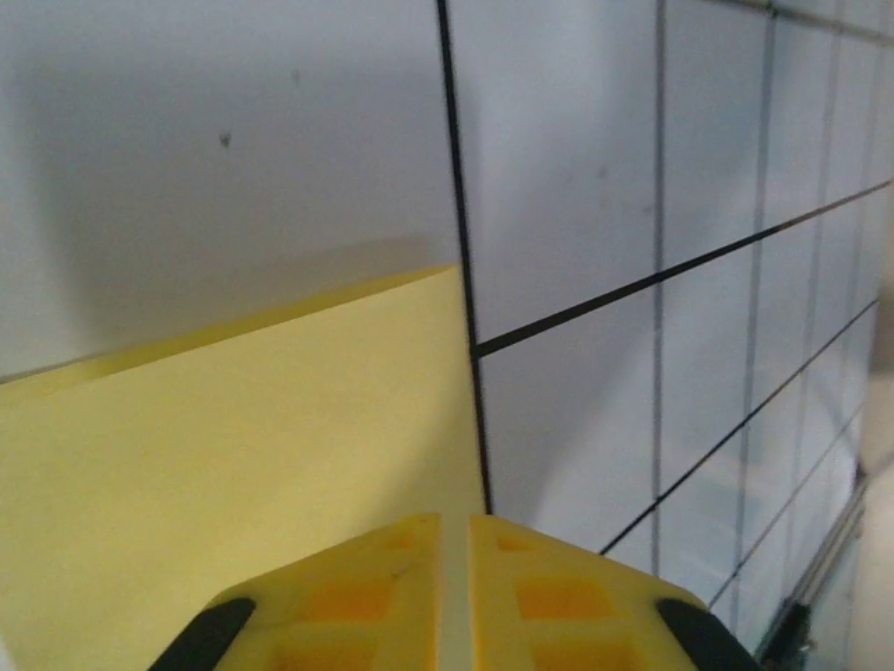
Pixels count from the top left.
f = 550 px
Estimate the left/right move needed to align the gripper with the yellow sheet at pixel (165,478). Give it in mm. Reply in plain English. Best guess: 52 millimetres left.
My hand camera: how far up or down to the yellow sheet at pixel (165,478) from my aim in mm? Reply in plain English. Nudge it 6 millimetres up.
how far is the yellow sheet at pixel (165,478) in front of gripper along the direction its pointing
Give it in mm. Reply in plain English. 9 millimetres from the fingertips.
